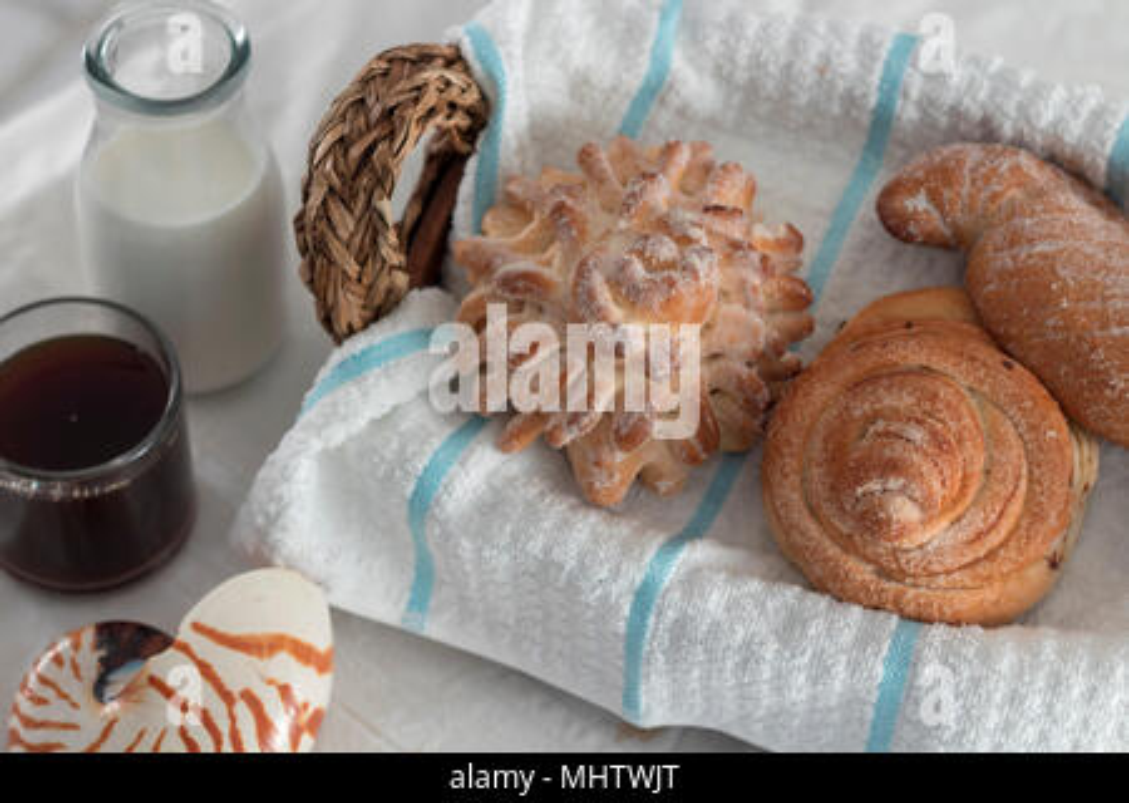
From the viewpoint of this shot, is the baked pastry seen at [643, 277] under 0.4 m away? Answer yes or no. No
Estimate, in the real 3D scene, the distance from the cinnamon roll seen at [927, 467] to the baked pastry seen at [643, 277]. (Unit: meters) Roughly 0.106 m.
camera to the cinnamon roll seen at [927, 467] distance pls
(Unit: meters) 0.764 m or so.
Compute the depth of the spot at pixel [513, 460] in camera coordinates. (Unit: meters) Approximately 0.821 m.
i need the depth for the spot at pixel [191, 528]
(Unit: meters) Close to 0.870 m.
Report the depth value at the spot at pixel [625, 385]. (Unit: meters) I'd estimate 0.799 m.
Estimate depth: the spot at pixel [590, 530]. (Unit: meters) Roughly 0.800 m from the viewpoint.
